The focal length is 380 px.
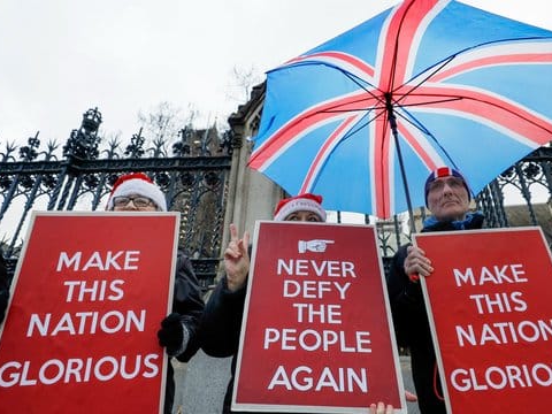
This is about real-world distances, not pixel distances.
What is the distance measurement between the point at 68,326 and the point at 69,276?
0.27 metres

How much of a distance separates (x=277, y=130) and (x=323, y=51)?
25.6 inches

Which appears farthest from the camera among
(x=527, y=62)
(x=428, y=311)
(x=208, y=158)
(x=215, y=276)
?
(x=208, y=158)

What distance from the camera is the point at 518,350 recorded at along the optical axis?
1.83 meters

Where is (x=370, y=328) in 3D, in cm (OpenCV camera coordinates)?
(49, 62, 192)

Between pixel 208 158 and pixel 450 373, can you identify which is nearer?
pixel 450 373

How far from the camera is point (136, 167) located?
5.35 m

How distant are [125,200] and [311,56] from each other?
1.70 metres

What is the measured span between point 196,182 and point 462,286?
384 centimetres

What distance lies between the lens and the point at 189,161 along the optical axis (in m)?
5.31

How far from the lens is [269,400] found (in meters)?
1.66

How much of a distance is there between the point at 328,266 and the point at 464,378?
875 millimetres

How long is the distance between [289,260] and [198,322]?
1.99 ft

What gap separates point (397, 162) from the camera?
3.05 metres

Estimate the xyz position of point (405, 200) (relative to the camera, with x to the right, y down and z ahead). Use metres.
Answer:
(1.07, -0.05, 3.05)

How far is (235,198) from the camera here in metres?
4.66

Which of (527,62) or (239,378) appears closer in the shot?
(239,378)

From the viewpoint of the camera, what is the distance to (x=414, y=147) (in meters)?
2.96

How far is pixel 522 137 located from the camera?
2.65 metres

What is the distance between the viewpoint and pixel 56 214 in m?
2.24

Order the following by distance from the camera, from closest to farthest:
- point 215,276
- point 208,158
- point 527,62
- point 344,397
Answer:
point 344,397
point 527,62
point 215,276
point 208,158

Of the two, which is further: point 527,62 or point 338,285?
point 527,62

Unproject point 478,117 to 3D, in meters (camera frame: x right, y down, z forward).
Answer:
(1.53, -0.67, 2.75)
